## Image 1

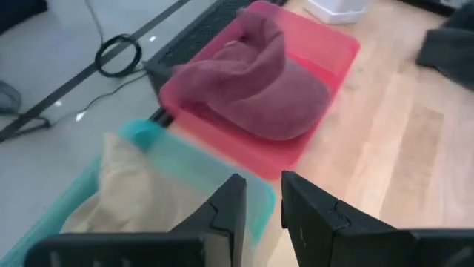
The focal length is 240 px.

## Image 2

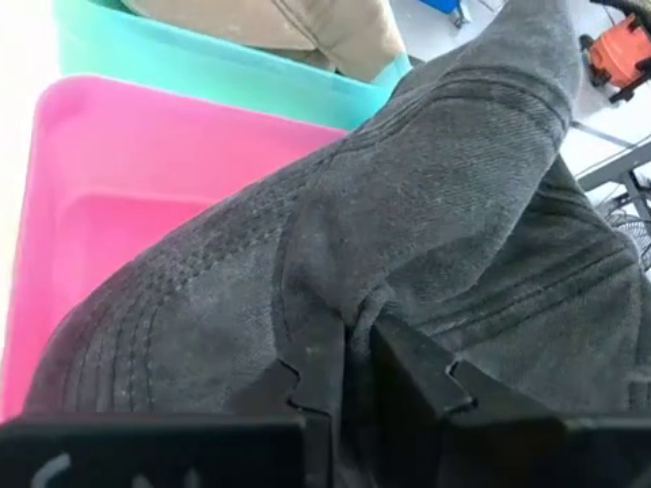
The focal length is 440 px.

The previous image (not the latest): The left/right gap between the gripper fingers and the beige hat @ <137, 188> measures 11 centimetres to the left.
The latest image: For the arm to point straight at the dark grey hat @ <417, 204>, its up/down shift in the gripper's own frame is 3 centimetres up.
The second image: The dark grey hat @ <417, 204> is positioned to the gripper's right.
